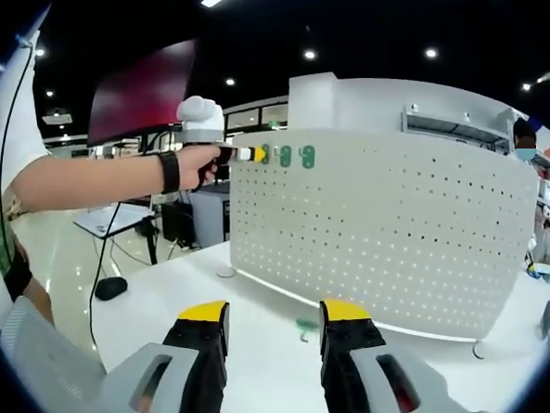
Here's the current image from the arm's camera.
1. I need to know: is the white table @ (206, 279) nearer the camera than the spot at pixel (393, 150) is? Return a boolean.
False
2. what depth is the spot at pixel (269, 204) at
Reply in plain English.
The distance from the camera to the spot at pixel (269, 204) is 436 mm.
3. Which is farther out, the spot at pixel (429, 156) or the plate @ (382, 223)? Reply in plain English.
From the camera's viewpoint, the farther of the spot at pixel (429, 156) and the plate @ (382, 223) is the plate @ (382, 223).
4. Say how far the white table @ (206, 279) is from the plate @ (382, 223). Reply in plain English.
The white table @ (206, 279) and the plate @ (382, 223) sit about 437 mm from each other.
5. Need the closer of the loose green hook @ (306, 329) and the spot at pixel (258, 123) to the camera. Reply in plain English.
Between the spot at pixel (258, 123) and the loose green hook @ (306, 329), the nearer to the camera turns out to be the loose green hook @ (306, 329).
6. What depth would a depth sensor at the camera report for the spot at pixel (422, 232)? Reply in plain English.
The spot at pixel (422, 232) sits 258 mm from the camera.
